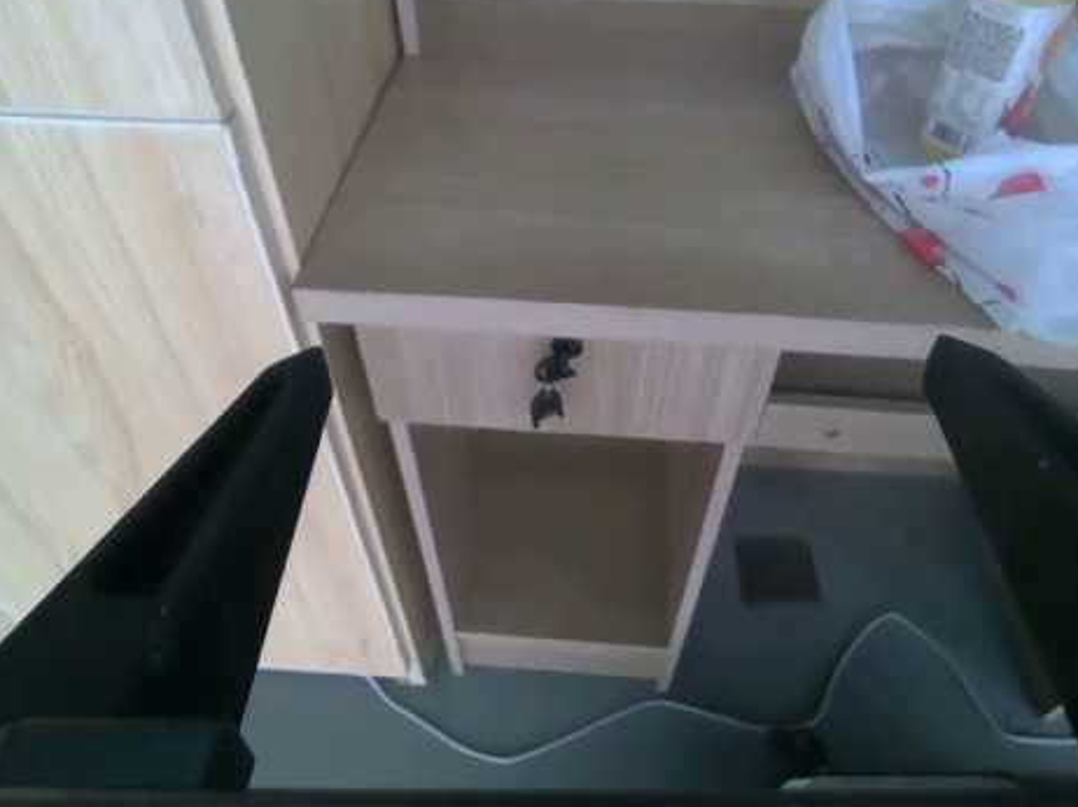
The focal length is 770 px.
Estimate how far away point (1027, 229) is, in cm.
44.7
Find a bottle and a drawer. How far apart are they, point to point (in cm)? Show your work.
Bottle: at (1016, 17), depth ≈ 50.6 cm
Drawer: at (654, 390), depth ≈ 55.5 cm
Gap in the image plane ≈ 34.2 cm
Depth gap = 55.5 - 50.6 = 4.9 cm
Straight-line distance = √(gap in the image plane² + depth gap²) = √(34.2² + 4.9²) = 34.5 cm
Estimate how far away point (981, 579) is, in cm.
111.6
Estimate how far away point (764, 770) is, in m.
0.97
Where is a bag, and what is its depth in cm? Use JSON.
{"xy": [1053, 225], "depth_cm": 43.8}
